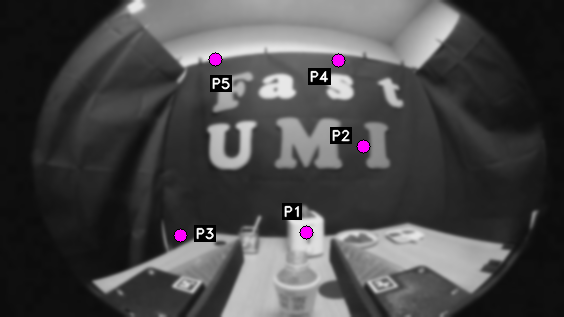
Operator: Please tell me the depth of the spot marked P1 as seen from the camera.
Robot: The camera is 51 cm from the spot marked P1.
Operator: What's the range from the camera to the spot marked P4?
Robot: It's 110 cm away.
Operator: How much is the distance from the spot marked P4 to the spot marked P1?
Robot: Around 132 cm, point to point.
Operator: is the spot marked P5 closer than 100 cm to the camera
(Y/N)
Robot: N.
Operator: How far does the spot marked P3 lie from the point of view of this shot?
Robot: Estimated at 79 cm.
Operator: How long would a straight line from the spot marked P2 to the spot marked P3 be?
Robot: I'd say 118 cm.
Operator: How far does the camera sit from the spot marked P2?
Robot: Somewhere near 89 cm.
